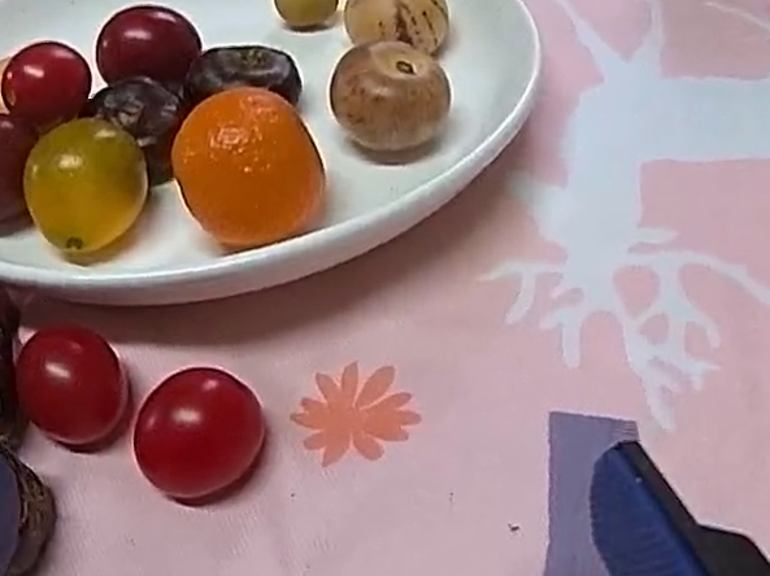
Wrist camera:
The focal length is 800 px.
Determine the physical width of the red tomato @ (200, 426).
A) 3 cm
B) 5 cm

A

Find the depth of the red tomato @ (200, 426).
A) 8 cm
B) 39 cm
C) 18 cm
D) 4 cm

C

